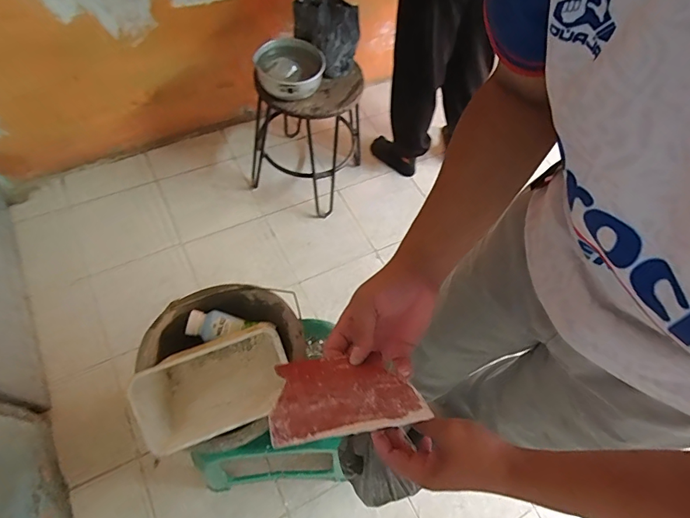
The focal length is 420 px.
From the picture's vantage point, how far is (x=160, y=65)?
1543 mm

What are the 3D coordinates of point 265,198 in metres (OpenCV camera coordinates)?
(-0.316, -0.242, 1.674)

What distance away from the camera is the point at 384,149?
1.805m

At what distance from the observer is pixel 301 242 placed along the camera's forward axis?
5.158ft

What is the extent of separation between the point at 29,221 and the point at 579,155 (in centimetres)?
180.5

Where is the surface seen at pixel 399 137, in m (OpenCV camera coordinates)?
(0.205, -0.451, 1.575)

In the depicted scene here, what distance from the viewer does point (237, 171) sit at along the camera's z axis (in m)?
1.733

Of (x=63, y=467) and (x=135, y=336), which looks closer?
(x=63, y=467)

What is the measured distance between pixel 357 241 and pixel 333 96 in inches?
21.31

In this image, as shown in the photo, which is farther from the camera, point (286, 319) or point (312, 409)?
point (286, 319)

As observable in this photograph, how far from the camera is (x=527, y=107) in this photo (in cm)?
44.9

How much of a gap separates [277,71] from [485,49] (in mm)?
653

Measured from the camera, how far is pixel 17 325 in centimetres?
127.9

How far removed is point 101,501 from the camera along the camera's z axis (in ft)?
3.499

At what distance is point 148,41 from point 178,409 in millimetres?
1353

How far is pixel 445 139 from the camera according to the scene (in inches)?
74.19

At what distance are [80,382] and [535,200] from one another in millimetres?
1320

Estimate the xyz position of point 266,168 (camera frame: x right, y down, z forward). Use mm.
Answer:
(-308, -352, 1646)

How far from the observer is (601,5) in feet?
0.788

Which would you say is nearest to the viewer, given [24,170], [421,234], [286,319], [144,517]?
[421,234]

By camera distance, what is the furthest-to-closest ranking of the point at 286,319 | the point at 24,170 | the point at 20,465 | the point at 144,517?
1. the point at 24,170
2. the point at 144,517
3. the point at 20,465
4. the point at 286,319

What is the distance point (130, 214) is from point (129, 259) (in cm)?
21.4

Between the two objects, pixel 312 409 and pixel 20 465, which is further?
pixel 20 465
